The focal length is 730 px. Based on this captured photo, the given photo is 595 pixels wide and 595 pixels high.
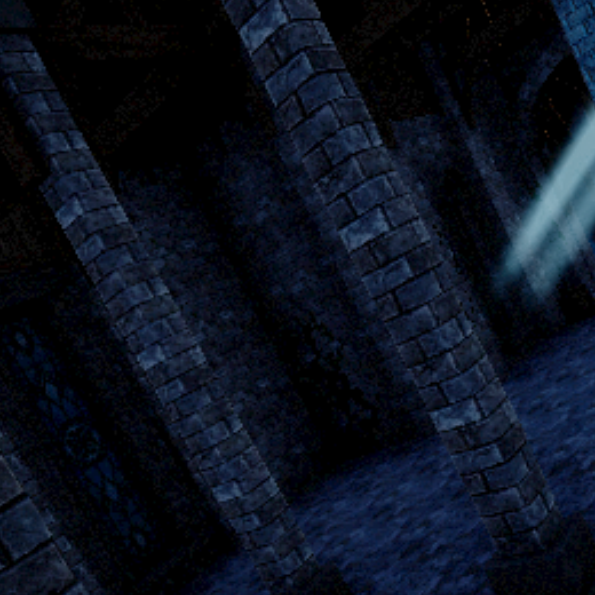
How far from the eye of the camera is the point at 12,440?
11.4 meters

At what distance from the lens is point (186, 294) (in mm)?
14698

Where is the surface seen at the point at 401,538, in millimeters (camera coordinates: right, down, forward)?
(1373, 3177, 9106)

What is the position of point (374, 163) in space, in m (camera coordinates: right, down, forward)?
(0.60, -0.95, 5.85)

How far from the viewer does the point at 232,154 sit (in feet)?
50.1

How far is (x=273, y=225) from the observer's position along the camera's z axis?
1513 centimetres

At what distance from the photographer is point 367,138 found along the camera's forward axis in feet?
19.4

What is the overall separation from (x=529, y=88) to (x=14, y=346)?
14440 mm

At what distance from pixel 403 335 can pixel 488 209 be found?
1302cm

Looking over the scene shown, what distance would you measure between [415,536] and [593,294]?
45.0 ft

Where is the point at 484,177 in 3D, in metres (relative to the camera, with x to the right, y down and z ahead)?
(4.50, -2.68, 18.13)

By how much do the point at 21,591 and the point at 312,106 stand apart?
4158mm

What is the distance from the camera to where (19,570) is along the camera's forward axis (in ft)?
9.13

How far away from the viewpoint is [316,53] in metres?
5.87

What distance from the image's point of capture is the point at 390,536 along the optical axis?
941cm

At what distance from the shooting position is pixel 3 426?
37.2 feet

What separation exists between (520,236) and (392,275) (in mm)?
13575
